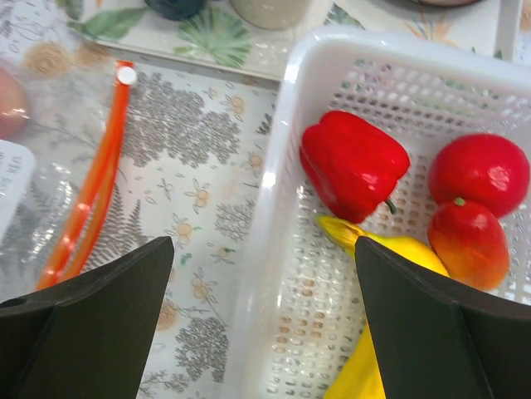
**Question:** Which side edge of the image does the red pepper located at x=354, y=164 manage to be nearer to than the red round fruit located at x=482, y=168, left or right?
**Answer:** left

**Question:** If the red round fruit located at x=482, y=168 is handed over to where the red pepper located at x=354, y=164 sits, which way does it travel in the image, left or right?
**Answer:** left

